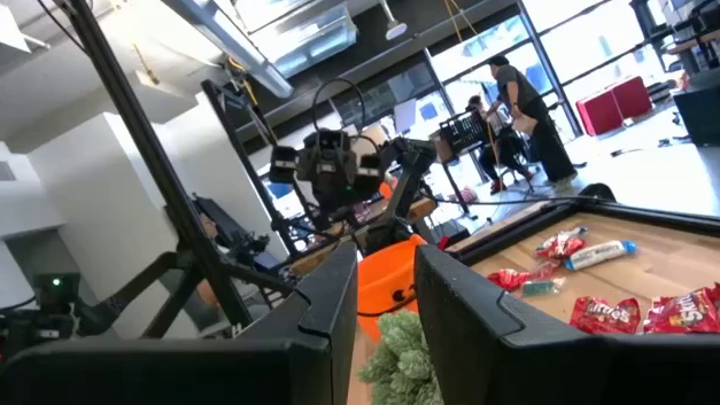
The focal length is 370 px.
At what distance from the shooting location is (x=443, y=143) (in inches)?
173.46

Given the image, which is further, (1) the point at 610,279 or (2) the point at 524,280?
(2) the point at 524,280

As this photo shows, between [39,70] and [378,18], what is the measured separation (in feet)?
12.190

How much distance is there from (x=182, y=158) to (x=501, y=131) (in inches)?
150.50

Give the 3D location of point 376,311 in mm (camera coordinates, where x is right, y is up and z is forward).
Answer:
(22, -149, 513)

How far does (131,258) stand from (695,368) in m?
5.089

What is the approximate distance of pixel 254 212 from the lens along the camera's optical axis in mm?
4689

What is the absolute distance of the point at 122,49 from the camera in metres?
3.377

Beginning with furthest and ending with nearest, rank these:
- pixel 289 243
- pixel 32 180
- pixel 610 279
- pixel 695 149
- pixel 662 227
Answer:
pixel 32 180 > pixel 695 149 > pixel 289 243 > pixel 662 227 > pixel 610 279

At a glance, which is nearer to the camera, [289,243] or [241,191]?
[289,243]

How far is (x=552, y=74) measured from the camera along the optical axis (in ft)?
15.099

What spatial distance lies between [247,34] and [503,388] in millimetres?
4337

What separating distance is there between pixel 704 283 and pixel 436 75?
4826 millimetres

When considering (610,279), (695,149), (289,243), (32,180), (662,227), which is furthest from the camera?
(32,180)

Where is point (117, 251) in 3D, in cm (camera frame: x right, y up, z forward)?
(-281.0, -57.2, 431.3)

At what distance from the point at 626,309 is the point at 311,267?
1.644 metres

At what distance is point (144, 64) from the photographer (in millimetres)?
3720

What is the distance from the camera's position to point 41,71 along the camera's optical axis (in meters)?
3.268

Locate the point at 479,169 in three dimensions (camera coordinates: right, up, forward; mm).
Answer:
(1374, 384, 4317)

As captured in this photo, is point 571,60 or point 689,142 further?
point 571,60

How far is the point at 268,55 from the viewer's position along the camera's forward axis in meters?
4.350

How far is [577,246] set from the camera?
59.3 centimetres

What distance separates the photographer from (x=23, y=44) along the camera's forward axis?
283.3 cm
